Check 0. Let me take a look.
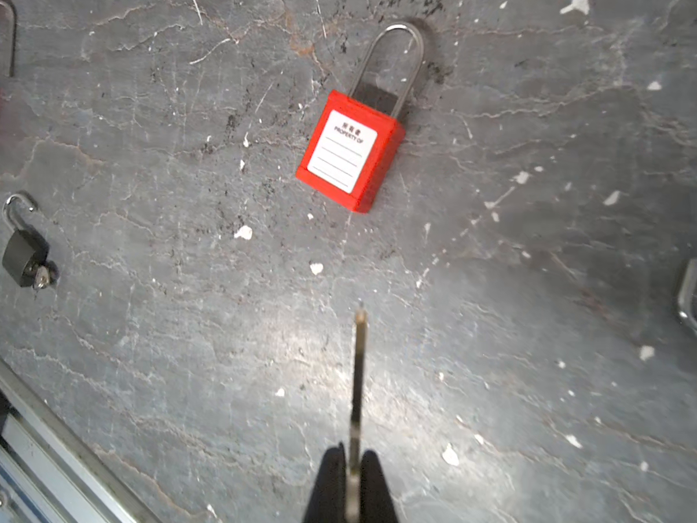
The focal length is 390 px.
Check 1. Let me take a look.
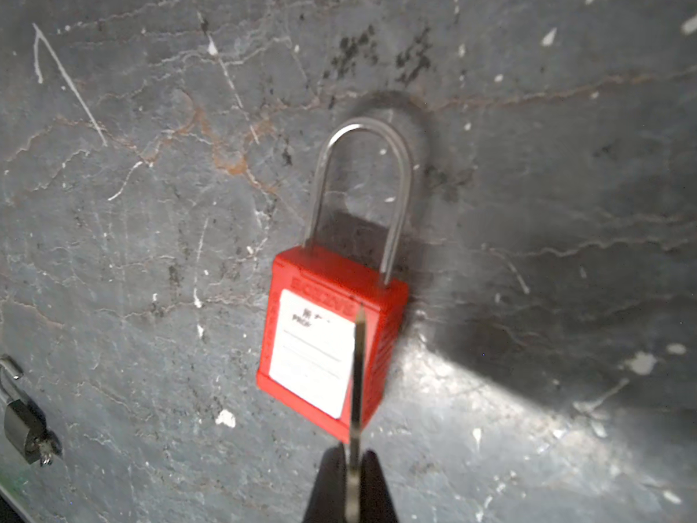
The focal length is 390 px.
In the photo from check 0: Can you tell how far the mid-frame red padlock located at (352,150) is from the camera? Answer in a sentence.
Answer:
From the lens, the mid-frame red padlock located at (352,150) is about 18.7 centimetres away.
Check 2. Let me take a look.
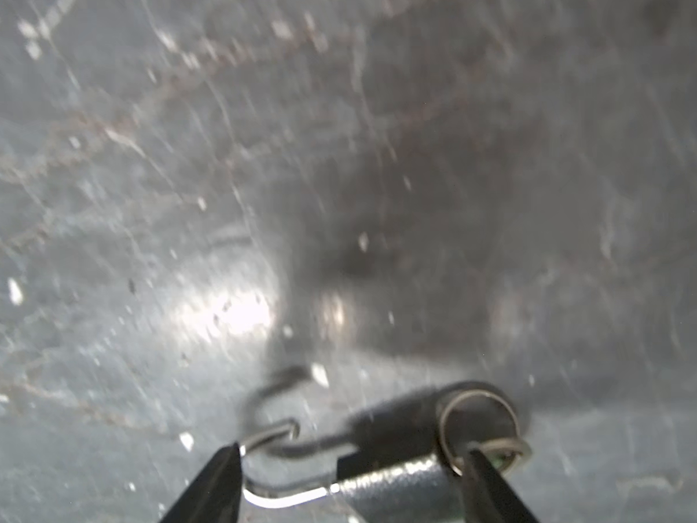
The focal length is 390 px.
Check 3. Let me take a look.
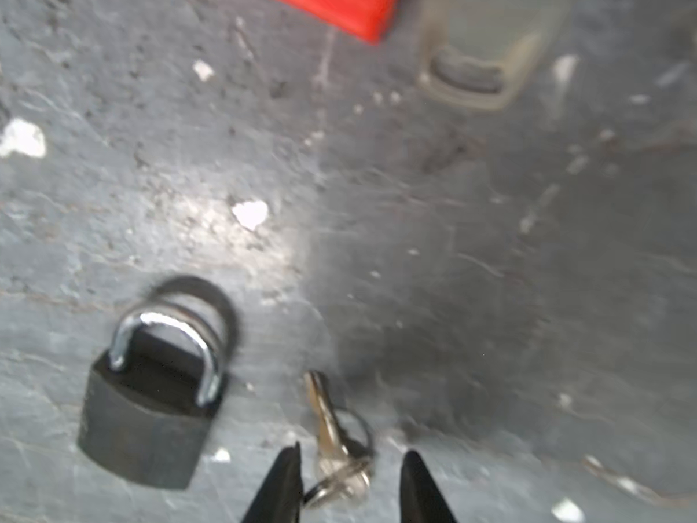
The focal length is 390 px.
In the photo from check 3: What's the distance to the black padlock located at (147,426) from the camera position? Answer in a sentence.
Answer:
Looking through the camera, the black padlock located at (147,426) is about 9.7 centimetres away.
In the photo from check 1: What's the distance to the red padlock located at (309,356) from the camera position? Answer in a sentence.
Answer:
In camera coordinates, the red padlock located at (309,356) has a depth of 11.9 centimetres.
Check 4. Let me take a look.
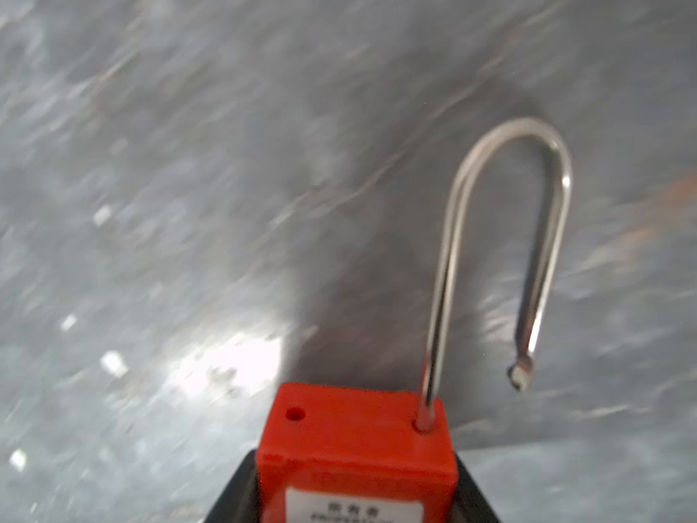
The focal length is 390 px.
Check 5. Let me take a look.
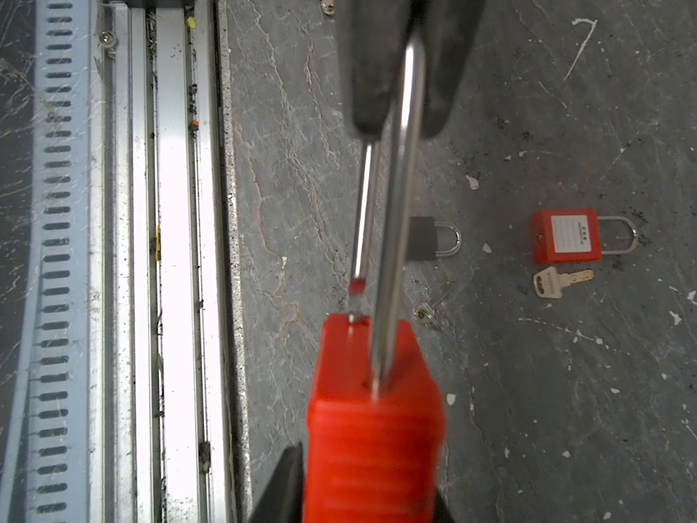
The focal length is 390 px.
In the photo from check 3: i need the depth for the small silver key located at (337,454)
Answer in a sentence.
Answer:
Measured from the camera, the small silver key located at (337,454) is 11.0 centimetres away.
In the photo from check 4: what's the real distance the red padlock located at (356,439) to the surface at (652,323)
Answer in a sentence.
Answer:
The red padlock located at (356,439) and the surface at (652,323) sit about 6.9 centimetres from each other.
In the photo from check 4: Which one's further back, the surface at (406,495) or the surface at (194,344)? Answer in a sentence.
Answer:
Seen from the camera, of the surface at (406,495) and the surface at (194,344) the further one is the surface at (194,344).
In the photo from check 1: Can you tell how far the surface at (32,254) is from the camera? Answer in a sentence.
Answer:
Relative to the camera, the surface at (32,254) sits at a depth of 23.1 centimetres.
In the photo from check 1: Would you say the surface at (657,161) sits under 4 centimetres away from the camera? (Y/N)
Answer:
N
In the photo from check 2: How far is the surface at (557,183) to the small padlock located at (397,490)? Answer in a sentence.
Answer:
The small padlock located at (397,490) lies at a distance from the surface at (557,183) of about 8.7 centimetres.
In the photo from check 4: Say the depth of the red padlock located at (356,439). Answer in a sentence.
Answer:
The camera is separated from the red padlock located at (356,439) by 8.1 centimetres.
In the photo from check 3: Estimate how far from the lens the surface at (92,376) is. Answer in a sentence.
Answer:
The camera sees the surface at (92,376) at a depth of 9.5 centimetres.
